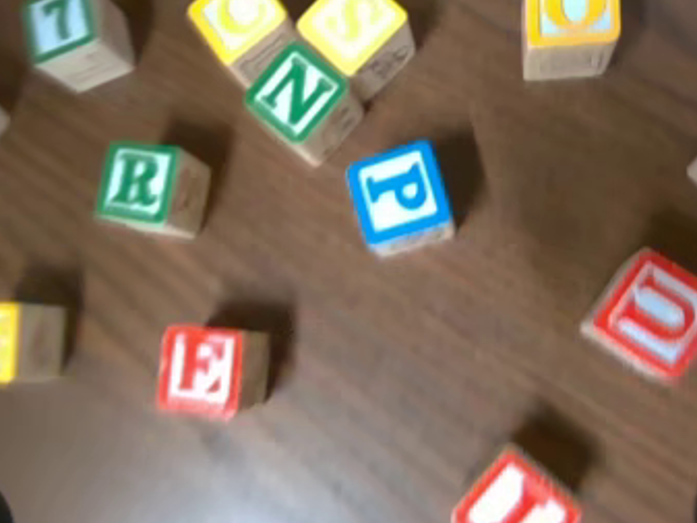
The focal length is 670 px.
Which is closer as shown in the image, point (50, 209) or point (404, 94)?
point (404, 94)

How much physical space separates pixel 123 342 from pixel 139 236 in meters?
0.045

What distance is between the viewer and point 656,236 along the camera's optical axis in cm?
23.8

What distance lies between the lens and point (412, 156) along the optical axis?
0.229 meters

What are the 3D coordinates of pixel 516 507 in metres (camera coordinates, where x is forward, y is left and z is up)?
(0.208, -0.052, -0.077)

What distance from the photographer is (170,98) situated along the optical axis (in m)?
0.285

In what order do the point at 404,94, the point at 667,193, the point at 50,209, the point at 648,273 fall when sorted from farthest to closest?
the point at 50,209, the point at 404,94, the point at 667,193, the point at 648,273

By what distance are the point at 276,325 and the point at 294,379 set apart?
0.073ft

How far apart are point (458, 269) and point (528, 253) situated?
0.026 meters

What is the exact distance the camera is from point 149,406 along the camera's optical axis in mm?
270

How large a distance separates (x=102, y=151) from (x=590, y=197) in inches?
7.89

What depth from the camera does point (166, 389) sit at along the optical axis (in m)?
0.237

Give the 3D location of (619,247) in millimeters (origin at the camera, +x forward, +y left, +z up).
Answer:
(240, -96, 5)

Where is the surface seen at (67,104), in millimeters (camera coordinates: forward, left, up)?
(296, 125, 70)

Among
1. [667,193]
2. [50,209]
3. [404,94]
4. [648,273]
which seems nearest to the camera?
[648,273]

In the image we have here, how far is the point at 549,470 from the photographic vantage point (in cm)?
23.5

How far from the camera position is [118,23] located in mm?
286

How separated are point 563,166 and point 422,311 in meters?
0.074

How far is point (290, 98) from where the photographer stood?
0.241 m

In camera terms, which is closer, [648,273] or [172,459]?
[648,273]

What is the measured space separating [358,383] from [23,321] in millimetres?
132

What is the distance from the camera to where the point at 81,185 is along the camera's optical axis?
0.949 ft

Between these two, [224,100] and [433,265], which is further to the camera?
[224,100]
